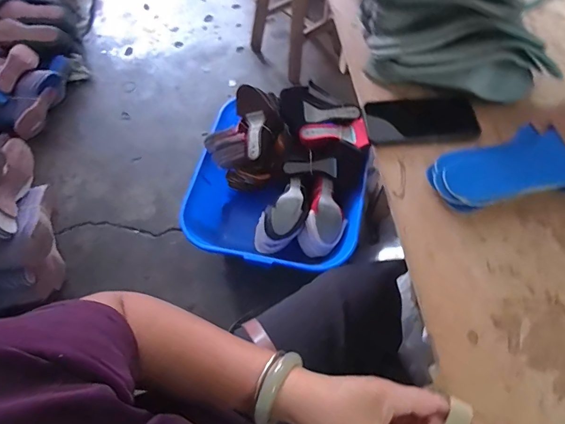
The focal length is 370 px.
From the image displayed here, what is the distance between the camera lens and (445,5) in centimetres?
54.4

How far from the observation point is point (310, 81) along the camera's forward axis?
1.56m

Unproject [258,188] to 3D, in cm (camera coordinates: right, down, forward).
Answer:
(-8.0, -7.9, 126.2)

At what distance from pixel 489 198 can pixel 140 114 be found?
4.557ft

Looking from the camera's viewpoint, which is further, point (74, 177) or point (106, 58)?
point (106, 58)

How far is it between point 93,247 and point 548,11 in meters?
1.32

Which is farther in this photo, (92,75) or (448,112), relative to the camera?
(92,75)

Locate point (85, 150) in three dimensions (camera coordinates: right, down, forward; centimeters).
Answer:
(-71.6, -22.6, 140.4)

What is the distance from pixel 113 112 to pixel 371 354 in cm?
136.5

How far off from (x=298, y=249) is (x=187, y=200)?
14.68 inches

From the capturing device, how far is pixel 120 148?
4.686ft

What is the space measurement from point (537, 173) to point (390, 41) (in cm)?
29.1

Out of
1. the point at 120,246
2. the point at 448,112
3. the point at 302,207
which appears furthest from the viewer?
the point at 120,246

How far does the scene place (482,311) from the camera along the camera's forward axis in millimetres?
413

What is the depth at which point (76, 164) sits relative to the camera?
1371 mm

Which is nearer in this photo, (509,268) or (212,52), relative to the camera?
(509,268)

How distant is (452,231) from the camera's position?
1.514ft

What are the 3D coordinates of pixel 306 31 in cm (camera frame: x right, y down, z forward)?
(9.5, -70.3, 145.0)

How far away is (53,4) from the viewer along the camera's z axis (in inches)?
60.98

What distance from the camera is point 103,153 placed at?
140.4 cm

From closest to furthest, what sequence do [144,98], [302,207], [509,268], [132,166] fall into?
[509,268], [302,207], [132,166], [144,98]

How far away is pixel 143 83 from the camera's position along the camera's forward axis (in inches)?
62.53

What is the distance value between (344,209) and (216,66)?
95.3cm
